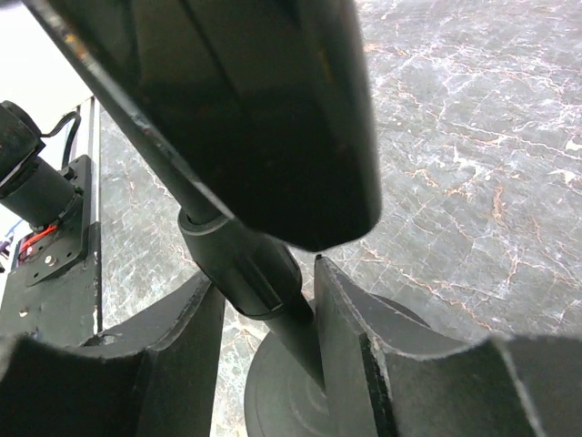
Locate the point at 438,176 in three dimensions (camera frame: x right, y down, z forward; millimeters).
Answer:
(101, -29, 273)

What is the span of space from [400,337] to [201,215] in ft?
0.16

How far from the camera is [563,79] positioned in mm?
282

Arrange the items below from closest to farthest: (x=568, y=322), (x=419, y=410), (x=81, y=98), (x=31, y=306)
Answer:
1. (x=419, y=410)
2. (x=568, y=322)
3. (x=31, y=306)
4. (x=81, y=98)

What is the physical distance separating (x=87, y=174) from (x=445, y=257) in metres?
0.42

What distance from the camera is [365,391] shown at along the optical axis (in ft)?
0.22

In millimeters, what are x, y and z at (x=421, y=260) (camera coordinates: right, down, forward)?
(78, 25, 239)

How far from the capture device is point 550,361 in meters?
0.03

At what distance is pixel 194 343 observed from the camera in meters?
0.08

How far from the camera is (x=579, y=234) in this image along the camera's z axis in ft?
0.70

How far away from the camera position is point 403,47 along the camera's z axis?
38.4 centimetres

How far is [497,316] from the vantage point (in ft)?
0.67

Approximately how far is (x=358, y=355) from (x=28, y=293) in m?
0.41

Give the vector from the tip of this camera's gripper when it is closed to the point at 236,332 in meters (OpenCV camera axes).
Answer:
(-0.028, 0.058, 0.109)

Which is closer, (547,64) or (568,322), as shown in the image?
(568,322)

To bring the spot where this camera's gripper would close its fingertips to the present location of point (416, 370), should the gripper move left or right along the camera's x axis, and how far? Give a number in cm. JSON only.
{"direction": "right", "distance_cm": 2.3}

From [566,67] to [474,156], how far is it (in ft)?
0.33

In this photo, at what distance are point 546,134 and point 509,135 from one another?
2.1 cm

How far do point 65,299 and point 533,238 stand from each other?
366mm

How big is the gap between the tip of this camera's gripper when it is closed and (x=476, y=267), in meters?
0.14

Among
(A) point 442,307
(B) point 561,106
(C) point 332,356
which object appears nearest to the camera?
(C) point 332,356

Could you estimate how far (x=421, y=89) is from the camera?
13.19 inches

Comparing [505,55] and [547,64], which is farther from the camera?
[505,55]

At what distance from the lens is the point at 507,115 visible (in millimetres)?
282

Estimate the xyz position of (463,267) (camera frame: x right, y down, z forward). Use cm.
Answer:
(9.8, 2.8, 22.7)

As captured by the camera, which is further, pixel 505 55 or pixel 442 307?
pixel 505 55

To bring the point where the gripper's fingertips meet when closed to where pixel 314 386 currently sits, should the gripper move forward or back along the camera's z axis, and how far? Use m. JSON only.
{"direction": "forward", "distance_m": 0.057}
